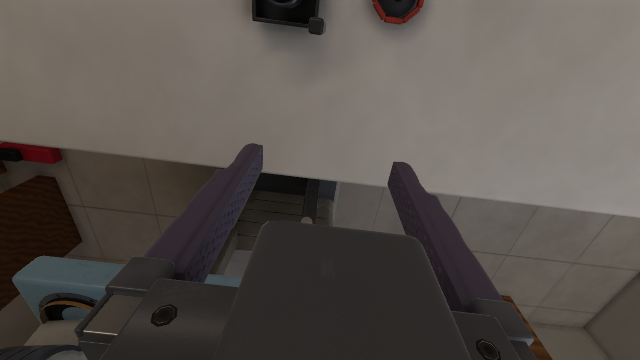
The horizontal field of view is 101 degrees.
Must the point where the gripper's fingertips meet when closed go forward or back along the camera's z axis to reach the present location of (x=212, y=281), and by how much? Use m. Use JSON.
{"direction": "forward", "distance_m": 0.243}

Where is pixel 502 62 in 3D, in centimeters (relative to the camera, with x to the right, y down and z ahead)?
(29.6, -19.1, 42.9)

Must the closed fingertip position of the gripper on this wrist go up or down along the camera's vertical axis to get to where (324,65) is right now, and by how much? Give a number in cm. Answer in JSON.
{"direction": "up", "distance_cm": 18.1}

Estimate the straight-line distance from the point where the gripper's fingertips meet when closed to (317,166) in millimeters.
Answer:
366

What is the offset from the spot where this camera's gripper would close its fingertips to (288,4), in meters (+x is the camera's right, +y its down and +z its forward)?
(-0.045, -0.216, 0.172)

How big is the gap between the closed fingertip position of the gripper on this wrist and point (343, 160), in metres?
0.361

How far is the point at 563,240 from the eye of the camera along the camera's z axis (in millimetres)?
1636

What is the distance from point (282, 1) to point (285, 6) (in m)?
0.056

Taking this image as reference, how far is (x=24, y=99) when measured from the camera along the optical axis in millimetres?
489

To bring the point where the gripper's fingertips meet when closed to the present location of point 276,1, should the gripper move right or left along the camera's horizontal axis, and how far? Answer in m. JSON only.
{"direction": "left", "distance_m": 0.063}

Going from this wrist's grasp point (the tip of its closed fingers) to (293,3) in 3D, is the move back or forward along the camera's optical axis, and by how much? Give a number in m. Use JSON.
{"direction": "forward", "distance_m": 0.173}

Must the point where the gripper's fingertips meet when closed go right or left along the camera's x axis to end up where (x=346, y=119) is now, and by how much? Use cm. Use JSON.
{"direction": "right", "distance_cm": 4.4}

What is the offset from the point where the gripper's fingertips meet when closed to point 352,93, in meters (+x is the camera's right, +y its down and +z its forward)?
(0.052, -0.141, 0.293)

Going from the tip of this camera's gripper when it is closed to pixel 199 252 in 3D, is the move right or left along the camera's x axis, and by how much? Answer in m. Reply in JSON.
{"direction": "left", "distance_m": 0.043}

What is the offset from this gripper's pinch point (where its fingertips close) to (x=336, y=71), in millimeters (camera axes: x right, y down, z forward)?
(23, -173, 277)

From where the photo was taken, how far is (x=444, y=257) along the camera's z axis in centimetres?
9.4

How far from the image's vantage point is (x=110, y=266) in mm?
414

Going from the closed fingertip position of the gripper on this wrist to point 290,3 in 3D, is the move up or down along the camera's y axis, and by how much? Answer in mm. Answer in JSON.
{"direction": "up", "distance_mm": 217}

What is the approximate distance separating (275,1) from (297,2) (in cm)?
3.1

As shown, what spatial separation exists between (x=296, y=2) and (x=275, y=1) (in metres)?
0.028
